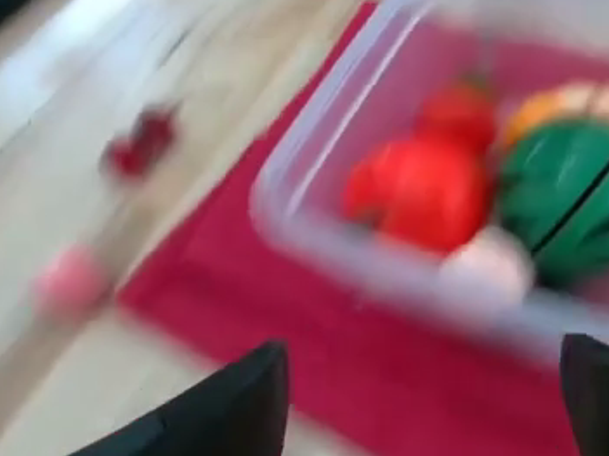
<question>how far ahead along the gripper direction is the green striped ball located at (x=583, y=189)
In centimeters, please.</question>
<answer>~9.2 cm</answer>
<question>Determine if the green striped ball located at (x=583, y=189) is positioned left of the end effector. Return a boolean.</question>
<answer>False</answer>
